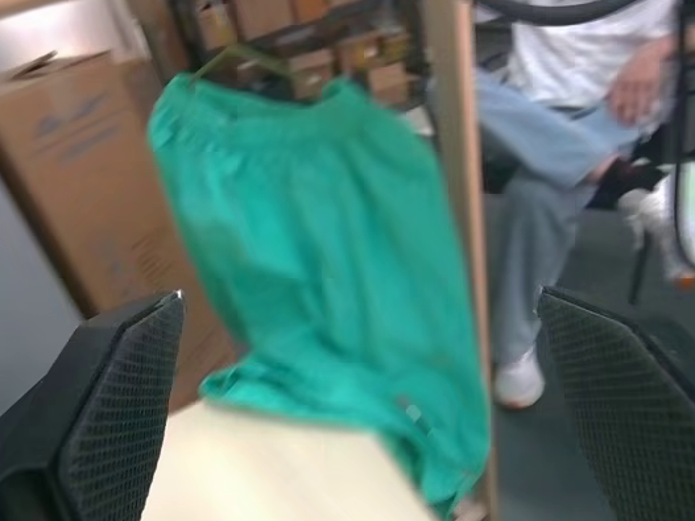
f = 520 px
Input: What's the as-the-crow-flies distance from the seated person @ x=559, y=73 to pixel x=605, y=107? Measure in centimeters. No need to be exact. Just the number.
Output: 12
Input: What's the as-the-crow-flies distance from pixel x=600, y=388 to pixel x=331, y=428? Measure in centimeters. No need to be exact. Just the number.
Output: 30
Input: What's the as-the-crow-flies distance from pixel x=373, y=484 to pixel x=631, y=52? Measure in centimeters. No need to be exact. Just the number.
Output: 107
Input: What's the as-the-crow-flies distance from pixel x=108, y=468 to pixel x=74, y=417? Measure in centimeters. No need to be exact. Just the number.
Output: 1
